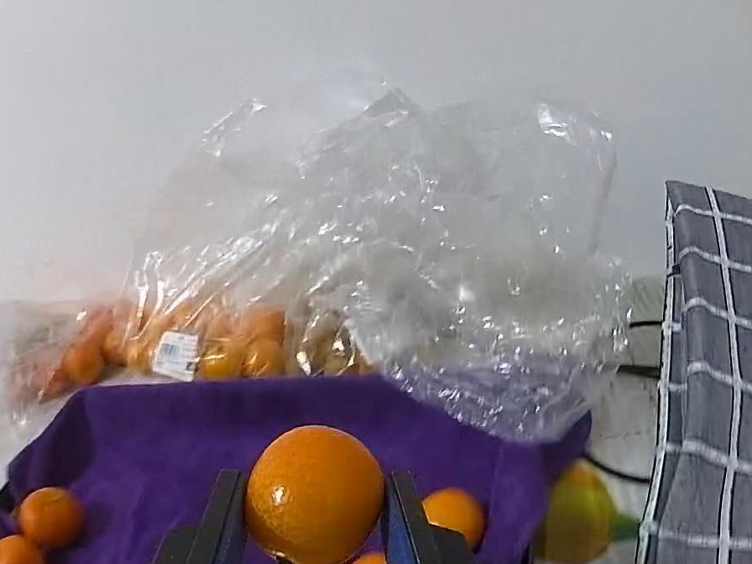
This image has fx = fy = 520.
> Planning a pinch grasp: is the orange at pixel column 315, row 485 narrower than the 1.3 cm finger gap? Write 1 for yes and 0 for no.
0
